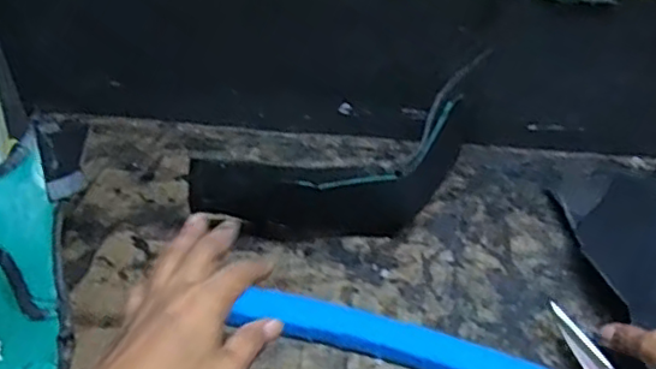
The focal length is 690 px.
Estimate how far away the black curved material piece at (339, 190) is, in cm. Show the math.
Edge pixels: (188, 173), (486, 60)
True span ~ 27.7 cm
Span in pixels = sqrt((486 - 188)**2 + (173 - 60)**2) = 319 px
Depth = focal length * true span / span in pixels = 690 * 27.7 / 319 = 59.9 cm
